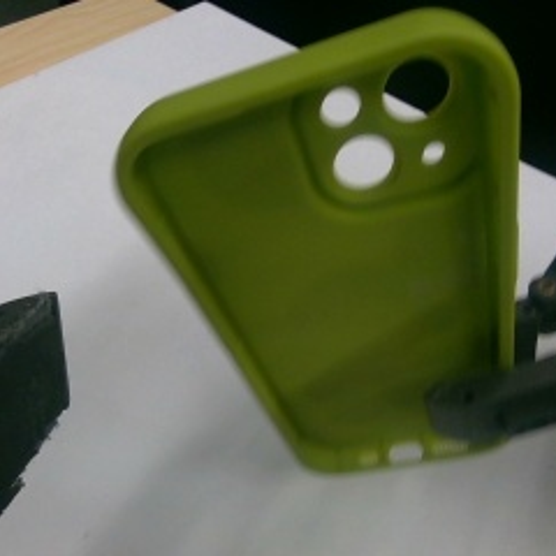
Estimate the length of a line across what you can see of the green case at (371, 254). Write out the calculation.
Actual size ≈ 7.8 cm
Edges: (204, 314), (514, 205)
Apparent size = √((514 - 204)² + (314 - 205)²) = 329 px
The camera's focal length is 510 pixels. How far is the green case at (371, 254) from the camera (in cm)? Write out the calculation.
Distance from the camera = focal length × actual size / apparent size = 510 × 7.8 / 329 = 12.1 cm
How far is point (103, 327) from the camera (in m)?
0.24
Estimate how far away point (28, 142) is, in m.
0.31
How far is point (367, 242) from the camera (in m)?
0.12
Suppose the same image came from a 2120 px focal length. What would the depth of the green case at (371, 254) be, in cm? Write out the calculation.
Distance from the camera = focal length × actual size / apparent size = 2120 × 7.8 / 329 = 50.3 cm
